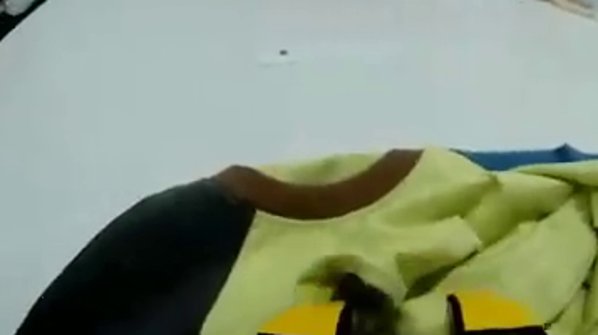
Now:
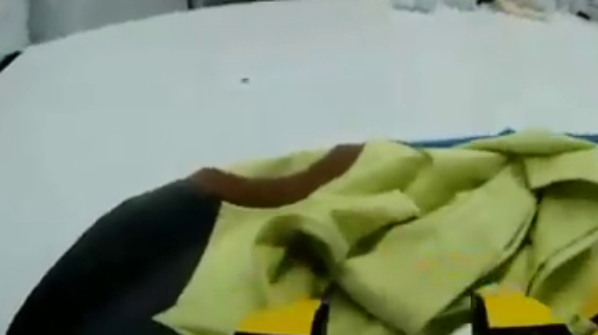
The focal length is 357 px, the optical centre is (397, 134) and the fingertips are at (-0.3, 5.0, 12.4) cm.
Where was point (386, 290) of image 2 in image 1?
out of view
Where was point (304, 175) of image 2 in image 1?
[352, 183]
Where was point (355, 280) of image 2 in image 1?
[411, 325]
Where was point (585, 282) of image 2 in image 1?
out of view
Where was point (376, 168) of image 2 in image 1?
[438, 190]
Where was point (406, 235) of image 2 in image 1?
[466, 276]
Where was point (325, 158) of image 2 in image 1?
[377, 165]
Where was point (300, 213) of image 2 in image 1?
[350, 236]
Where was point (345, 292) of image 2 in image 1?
out of view
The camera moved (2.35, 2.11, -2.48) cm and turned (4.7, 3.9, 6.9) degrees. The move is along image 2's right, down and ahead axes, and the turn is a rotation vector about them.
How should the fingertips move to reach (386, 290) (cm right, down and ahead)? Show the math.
In image 1: out of view, so can't triangulate
Estimated depth ≈ 14.1 cm
Right of the camera ≈ -0.5 cm
Down from the camera ≈ 6.6 cm
From the fingertips = (right, down, depth) − fingertips = (-0.5, 6.6, 14.1) − (-0.3, 5.0, 12.4) = (-0.2, 1.6, 1.7) cm
Is that point where the fingertips would close? no
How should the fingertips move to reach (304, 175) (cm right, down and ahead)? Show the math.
In image 1: (352, 183)
Lens distortion: small
Without the rotation = (352, 183) rotated by (-4.7, -3.9, -6.9) degrees = (334, 221)
Parallax in y = 221 − 175 = 46 px
Pixels from centre = 221 − 134 = 87 px
Depth = (focal length × move down − pixels from centre × move ahead) ÷ parallax = (357 × 2.11 − 87 × (-2.48)) ÷ 46 = (753.27 − (-215.76)) ÷ 46 = 969.03 ÷ 46 = 21.1 cm
Right of the camera ≈ -5.7 cm
Down from the camera ≈ 2.5 cm
From the fingertips = (right, down, depth) − fingertips = (-5.7, 2.5, 21.1) − (-0.3, 5.0, 12.4) = (-5.4, -2.5, 8.7) cm
Is that point where the fingertips would close? no
